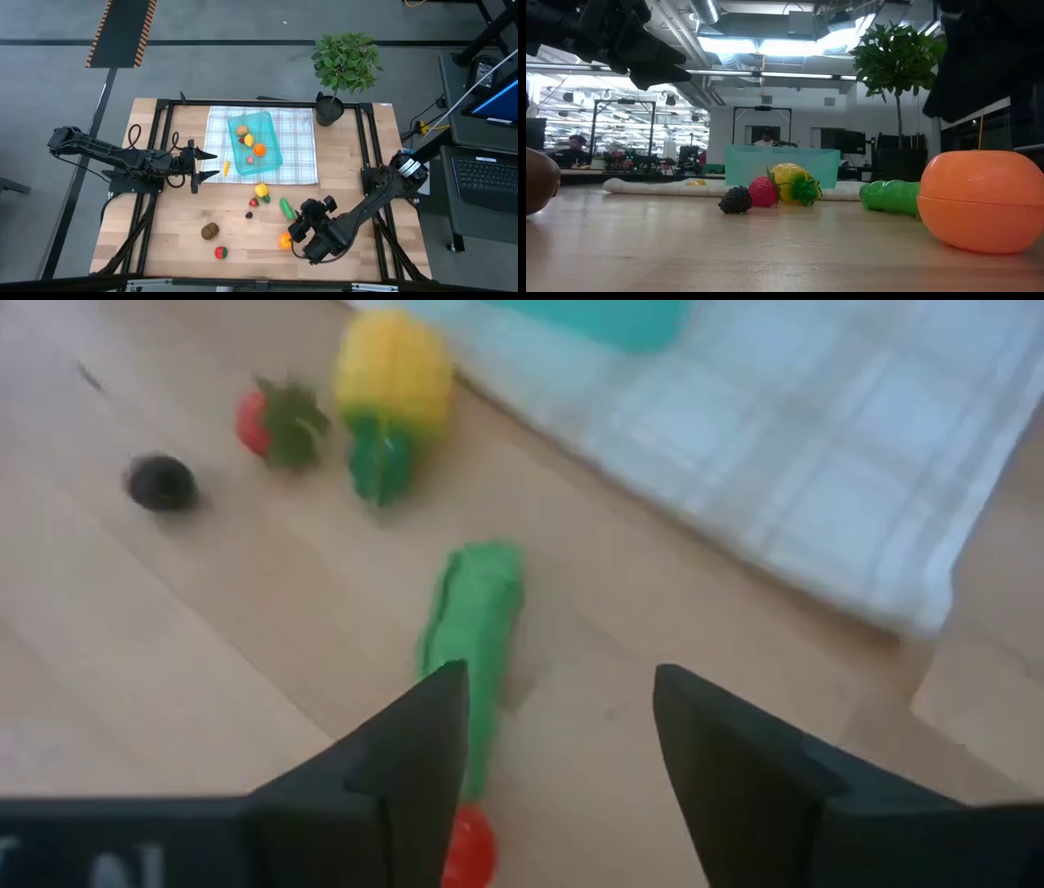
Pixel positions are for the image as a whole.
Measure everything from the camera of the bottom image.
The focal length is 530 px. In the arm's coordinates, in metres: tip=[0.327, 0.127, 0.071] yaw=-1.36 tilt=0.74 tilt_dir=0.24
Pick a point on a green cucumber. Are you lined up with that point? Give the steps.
Green cucumber: pixel (472, 627)
Where the gripper would land if lowered straight down: (557, 729)
Offset right in the image ≈ -0.028 m
Offset up in the image ≈ 0.030 m
Image right, in the arm's axes = (cos(yaw), sin(yaw)) = (cos(-1.36), sin(-1.36)) = (0.209, -0.978)
Image up, in the arm's axes = (-sin(yaw), cos(yaw)) = (0.978, 0.209)
Move = offset right × image right + offset up × image up = -0.028 × (0.209, -0.978) + 0.030 × (0.978, 0.209) = (0.023, 0.034) m
New position = tip + move = (0.327, 0.127) + (0.023, 0.034) = (0.350, 0.161) m
Length of the move = √(0.023² + 0.034²) = 0.041 m
Lined up (within 0.02 m)? 0.041 ≥ 0.02, so no
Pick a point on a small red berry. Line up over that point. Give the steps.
Small red berry: pixel (466, 848)
Where the gripper would land if lowered straight down: (557, 729)
Offset right in the image ≈ -0.029 m
Offset up in the image ≈ -0.037 m
Image right, in the arm's axes = (cos(yaw), sin(yaw)) = (cos(-1.36), sin(-1.36)) = (0.209, -0.978)
Image up, in the arm's axes = (-sin(yaw), cos(yaw)) = (0.978, 0.209)
Move = offset right × image right + offset up × image up = -0.029 × (0.209, -0.978) + (-0.037) × (0.978, 0.209) = (-0.042, 0.021) m
New position = tip + move = (0.327, 0.127) + (-0.042, 0.021) = (0.285, 0.148) m
Length of the move = √((-0.042)² + 0.021²) = 0.047 m
Lined up before moving (within 0.02 m)? 0.047 ≥ 0.02, so no
